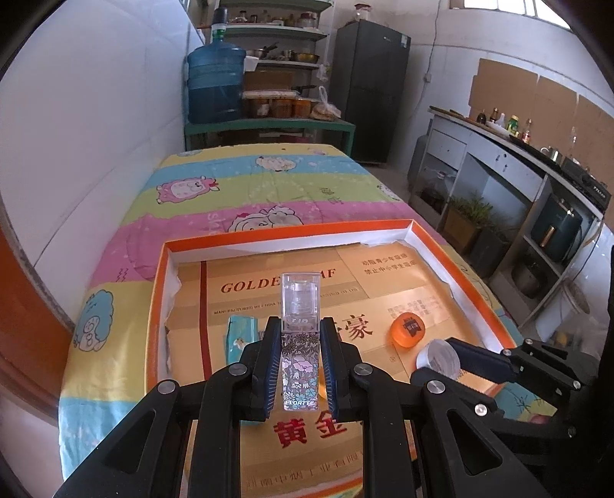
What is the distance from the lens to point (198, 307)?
189 millimetres

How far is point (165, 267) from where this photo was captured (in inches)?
7.62

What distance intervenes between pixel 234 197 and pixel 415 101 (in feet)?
7.585

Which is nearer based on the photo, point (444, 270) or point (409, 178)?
point (444, 270)

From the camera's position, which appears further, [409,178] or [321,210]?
[409,178]

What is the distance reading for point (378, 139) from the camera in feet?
6.538

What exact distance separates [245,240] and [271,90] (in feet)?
3.421

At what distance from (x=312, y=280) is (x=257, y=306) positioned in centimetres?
8.5

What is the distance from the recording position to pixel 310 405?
9.7cm

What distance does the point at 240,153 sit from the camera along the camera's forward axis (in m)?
0.527

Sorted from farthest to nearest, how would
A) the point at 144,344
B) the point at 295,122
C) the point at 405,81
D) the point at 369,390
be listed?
the point at 405,81, the point at 295,122, the point at 144,344, the point at 369,390

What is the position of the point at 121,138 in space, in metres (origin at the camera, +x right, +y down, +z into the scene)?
(-0.312, -0.213, 0.276)

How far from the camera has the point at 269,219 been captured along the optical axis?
0.993ft

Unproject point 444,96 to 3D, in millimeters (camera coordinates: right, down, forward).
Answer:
(1225, -1444, 1396)

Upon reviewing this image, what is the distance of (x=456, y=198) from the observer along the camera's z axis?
1.172 m

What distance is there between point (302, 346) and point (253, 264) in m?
0.144

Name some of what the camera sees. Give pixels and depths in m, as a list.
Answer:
- lip-gloss box (300, 345): 0.109 m
- tray (441, 256): 0.244 m

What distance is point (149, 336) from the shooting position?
0.132 meters
